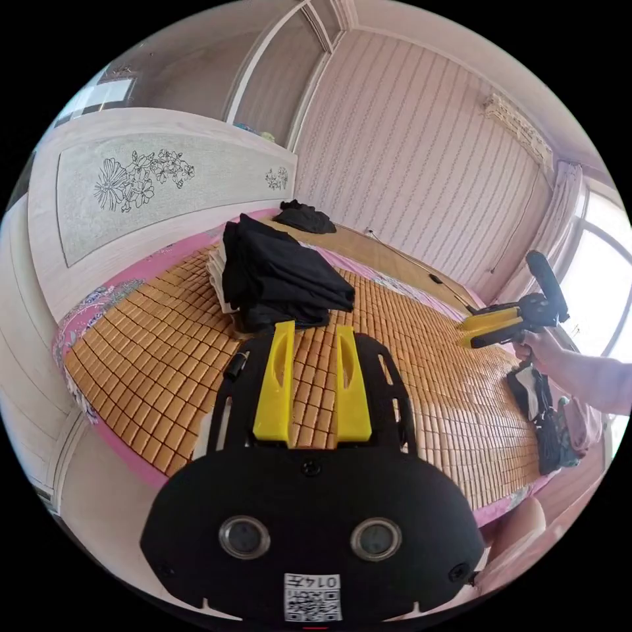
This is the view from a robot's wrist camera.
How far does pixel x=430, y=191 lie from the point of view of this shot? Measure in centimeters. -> 137
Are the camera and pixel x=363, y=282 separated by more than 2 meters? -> No
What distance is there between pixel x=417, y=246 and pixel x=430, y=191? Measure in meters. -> 0.63
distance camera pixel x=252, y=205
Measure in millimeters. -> 1073
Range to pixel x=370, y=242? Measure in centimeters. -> 158
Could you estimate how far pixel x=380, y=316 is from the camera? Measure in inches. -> 26
